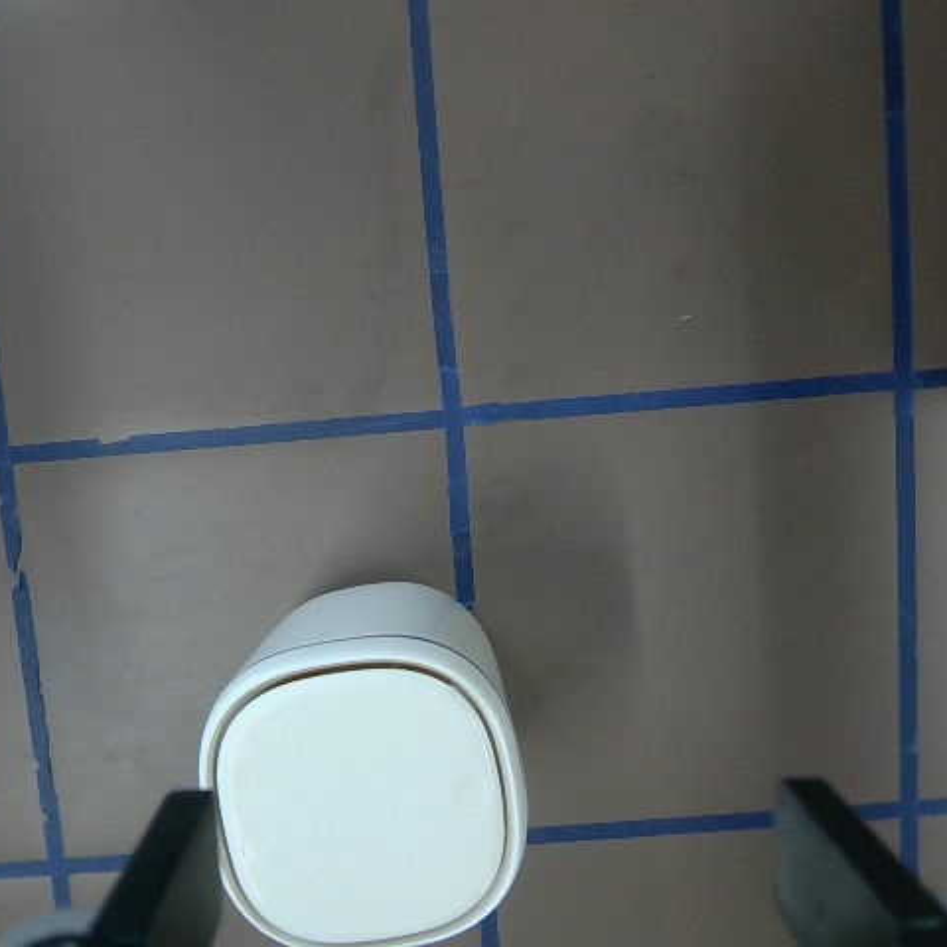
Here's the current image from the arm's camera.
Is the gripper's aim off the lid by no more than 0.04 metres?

No

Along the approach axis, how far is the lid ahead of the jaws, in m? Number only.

0.197

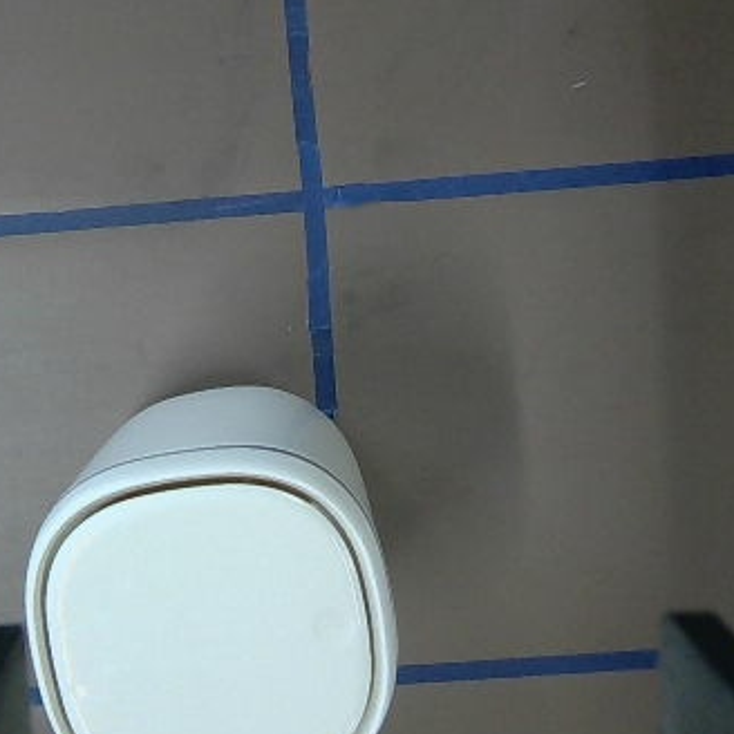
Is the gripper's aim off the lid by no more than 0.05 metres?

No

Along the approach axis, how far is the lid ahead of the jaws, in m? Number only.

0.197

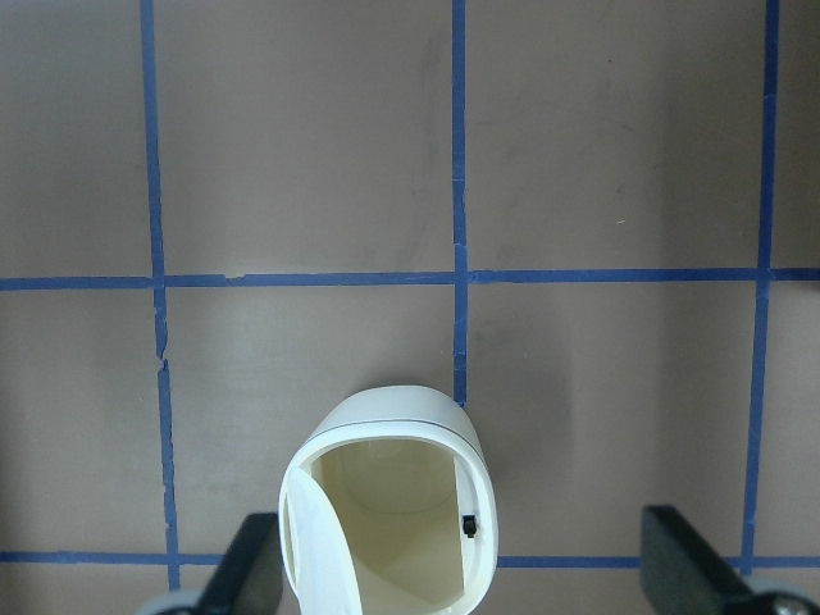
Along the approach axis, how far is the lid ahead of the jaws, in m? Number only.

0.172

